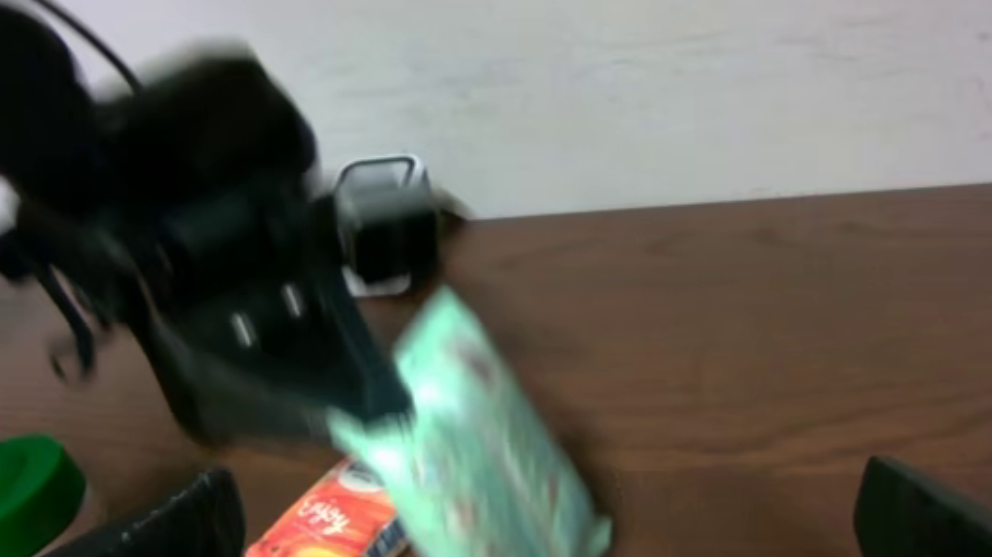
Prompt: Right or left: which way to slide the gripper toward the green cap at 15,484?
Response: left

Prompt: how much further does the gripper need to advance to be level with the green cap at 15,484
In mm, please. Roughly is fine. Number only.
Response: 127

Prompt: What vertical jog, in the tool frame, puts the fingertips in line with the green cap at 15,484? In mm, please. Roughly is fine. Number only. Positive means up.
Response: -108

